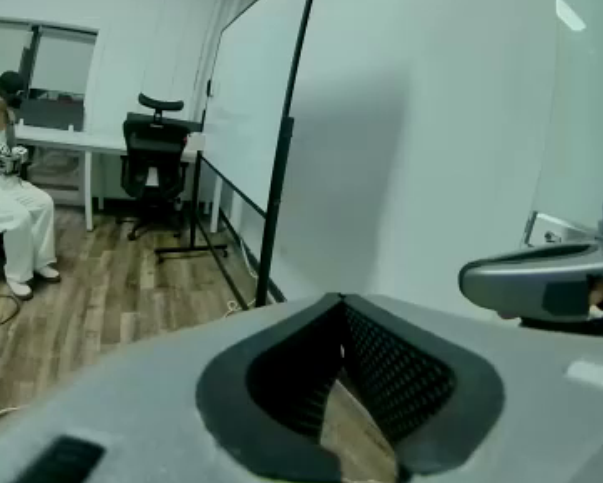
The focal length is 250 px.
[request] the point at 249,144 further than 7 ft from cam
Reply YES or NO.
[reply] NO
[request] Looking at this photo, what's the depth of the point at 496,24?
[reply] about 1.4 ft
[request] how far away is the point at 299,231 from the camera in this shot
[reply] about 4.7 ft
